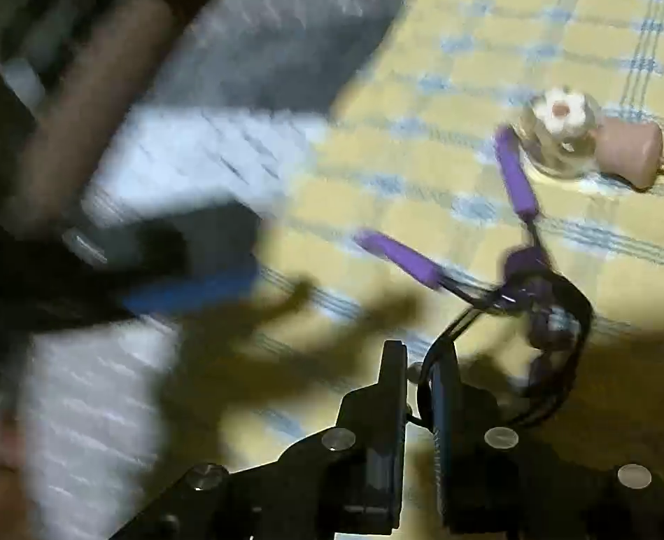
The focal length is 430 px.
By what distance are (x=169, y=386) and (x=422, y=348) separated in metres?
0.166

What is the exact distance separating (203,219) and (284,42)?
0.266 meters

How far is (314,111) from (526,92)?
0.422 ft

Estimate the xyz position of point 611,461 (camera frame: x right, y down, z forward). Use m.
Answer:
(0.086, 0.064, 0.108)

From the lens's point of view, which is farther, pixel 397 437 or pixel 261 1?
pixel 261 1

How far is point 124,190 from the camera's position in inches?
15.14

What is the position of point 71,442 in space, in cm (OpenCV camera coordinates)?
(-24.1, 15.4, 31.5)

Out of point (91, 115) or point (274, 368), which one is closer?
point (274, 368)

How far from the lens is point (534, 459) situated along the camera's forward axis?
68 mm

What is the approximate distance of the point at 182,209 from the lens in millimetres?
96

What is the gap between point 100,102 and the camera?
770 mm

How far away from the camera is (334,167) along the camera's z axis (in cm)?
22.0

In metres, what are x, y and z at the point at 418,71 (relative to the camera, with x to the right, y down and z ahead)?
(0.043, -0.105, 0.208)

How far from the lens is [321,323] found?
192 millimetres

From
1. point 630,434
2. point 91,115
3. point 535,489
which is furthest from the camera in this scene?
point 91,115

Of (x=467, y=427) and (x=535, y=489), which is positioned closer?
(x=535, y=489)

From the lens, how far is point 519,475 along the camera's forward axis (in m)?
0.065

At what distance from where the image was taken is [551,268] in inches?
5.50

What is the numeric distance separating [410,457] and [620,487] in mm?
101

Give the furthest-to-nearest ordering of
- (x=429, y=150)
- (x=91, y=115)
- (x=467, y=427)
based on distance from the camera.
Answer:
(x=91, y=115) > (x=429, y=150) > (x=467, y=427)

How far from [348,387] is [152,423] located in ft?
0.503

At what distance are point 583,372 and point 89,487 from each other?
0.356 m

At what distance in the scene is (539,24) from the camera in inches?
6.86
